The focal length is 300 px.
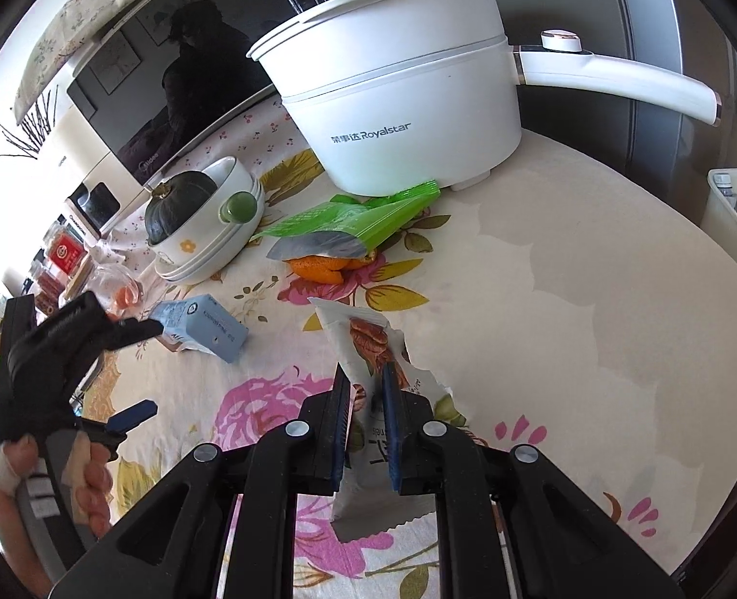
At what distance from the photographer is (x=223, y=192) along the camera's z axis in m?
0.270

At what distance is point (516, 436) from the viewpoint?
121 millimetres

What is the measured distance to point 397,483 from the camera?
64mm

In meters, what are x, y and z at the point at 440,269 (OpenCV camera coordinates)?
(0.049, -0.021, 0.199)

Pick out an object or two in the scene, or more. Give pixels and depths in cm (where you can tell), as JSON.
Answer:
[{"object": "green wrapper", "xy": [358, 215]}, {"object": "orange peel", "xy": [319, 269], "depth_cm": 21.9}, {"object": "torn white snack wrapper", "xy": [368, 336], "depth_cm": 12.5}, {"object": "white bin", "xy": [730, 210]}, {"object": "white electric pot", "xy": [397, 104], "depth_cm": 17.1}]

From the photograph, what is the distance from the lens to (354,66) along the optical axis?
15.0 centimetres

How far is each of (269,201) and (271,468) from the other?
36.7 cm

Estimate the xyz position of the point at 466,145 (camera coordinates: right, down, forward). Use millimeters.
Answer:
(76, -119, 200)

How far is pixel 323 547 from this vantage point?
0.120 metres

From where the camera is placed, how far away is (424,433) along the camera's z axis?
0.074m

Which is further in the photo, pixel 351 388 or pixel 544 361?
pixel 544 361

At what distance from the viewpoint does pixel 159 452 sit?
0.668 feet

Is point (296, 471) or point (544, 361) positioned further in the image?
point (544, 361)

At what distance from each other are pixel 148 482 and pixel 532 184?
17.52 inches

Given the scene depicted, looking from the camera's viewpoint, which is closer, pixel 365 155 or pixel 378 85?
pixel 378 85

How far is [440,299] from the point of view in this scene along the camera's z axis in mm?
185

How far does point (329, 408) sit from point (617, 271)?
0.610 ft

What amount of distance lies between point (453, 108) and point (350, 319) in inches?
6.52
